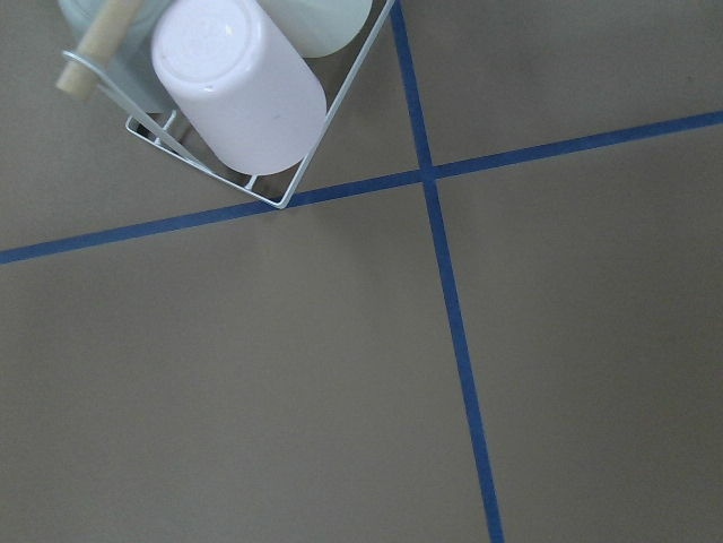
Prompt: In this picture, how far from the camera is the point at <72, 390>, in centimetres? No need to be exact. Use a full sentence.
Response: The point at <72, 390> appears at a camera distance of 35cm.

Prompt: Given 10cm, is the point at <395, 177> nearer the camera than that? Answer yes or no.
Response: no

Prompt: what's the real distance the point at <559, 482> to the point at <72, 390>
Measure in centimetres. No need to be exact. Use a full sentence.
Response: The point at <559, 482> and the point at <72, 390> are 34cm apart.

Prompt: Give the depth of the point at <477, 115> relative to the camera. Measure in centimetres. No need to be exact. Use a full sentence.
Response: The distance between the lens and the point at <477, 115> is 36cm.

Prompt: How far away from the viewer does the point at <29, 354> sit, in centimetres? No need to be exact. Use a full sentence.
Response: The point at <29, 354> has a depth from the camera of 35cm.

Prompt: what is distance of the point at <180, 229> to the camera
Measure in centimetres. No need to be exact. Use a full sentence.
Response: The range from the camera to the point at <180, 229> is 36cm.

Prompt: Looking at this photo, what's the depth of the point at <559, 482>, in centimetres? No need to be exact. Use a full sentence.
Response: The scene depth at the point at <559, 482> is 37cm.

